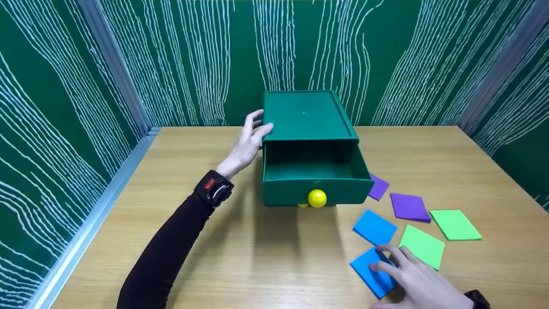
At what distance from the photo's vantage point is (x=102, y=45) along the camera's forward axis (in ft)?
2.215

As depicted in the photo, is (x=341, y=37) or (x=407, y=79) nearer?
(x=341, y=37)

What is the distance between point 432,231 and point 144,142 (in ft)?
3.024

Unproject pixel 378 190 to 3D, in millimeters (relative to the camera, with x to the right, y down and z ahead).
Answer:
(312, 92, 615)

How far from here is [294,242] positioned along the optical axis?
513 millimetres

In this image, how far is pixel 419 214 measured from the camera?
1.808 feet

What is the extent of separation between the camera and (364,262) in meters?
0.474

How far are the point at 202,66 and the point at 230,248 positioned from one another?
1.834 feet

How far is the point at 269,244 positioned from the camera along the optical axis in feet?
1.674

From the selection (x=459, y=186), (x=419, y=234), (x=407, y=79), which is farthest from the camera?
(x=407, y=79)

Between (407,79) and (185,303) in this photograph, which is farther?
(407,79)

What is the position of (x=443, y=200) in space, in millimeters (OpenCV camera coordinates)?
(461, 114, 581)

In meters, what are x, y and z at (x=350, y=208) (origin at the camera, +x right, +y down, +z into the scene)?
(0.222, 0.134, 0.577)

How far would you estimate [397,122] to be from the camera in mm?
862

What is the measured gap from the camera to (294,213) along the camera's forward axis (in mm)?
567

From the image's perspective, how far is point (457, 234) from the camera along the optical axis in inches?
20.23

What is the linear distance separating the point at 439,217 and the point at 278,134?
449 millimetres

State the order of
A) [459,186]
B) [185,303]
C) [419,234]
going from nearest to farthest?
[185,303], [419,234], [459,186]

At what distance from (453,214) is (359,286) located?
1.030ft

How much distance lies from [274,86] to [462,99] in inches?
26.12

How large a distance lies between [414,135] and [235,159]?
2.230 feet

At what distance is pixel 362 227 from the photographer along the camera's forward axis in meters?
0.528
